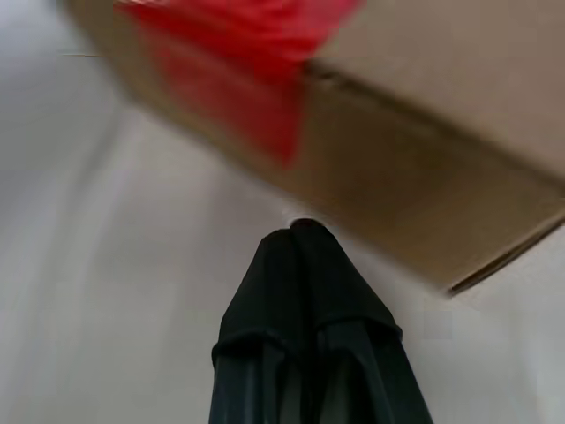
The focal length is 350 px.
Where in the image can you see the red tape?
(229,71)

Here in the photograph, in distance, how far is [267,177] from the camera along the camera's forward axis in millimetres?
119

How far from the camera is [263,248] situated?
0.256ft

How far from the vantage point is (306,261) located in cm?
7.0

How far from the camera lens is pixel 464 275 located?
9.2 cm

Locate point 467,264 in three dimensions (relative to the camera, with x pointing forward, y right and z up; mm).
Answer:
(88, 49, -14)

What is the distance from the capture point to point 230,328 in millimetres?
62

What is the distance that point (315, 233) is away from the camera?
0.256 feet

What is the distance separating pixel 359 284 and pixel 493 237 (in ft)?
0.111

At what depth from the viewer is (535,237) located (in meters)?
0.069

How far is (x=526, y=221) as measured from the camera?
66mm

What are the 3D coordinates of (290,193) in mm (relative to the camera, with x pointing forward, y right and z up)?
(119, 4, 6)
